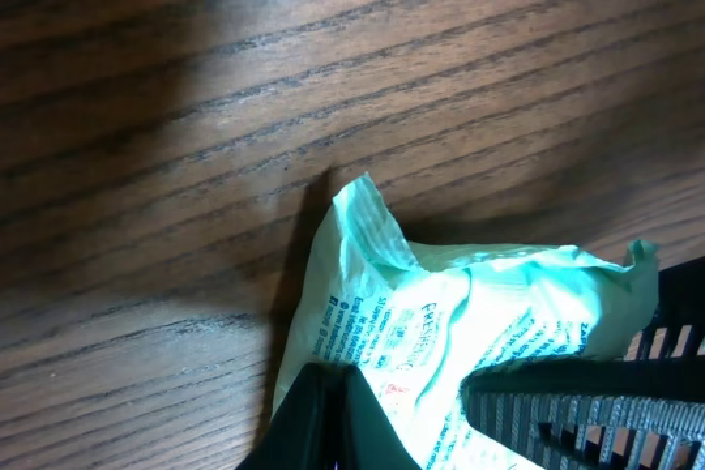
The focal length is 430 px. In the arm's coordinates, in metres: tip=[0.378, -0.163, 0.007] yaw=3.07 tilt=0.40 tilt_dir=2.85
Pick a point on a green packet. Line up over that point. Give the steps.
Green packet: at (423, 312)
Where the gripper would land: (302, 336)
Error right in the image ≈ 0.022 m
Error up in the image ≈ 0.017 m
Image right, in the arm's axes = (cos(yaw), sin(yaw)) = (cos(3.07), sin(3.07)) = (-0.997, 0.072)
Image up, in the arm's axes = (-sin(yaw), cos(yaw)) = (-0.072, -0.997)
Move = error right × image right + error up × image up = 0.022 × (-0.997, 0.072) + 0.017 × (-0.072, -0.997) = (-0.023, -0.015) m
Goal = tip + move = (0.378, -0.163) + (-0.023, -0.015) = (0.355, -0.178) m
Distance to move = √((-0.023)² + (-0.015)²) = 0.027 m
Lined up before the move (within 0.02 m)? 0.027 ≥ 0.02, so no
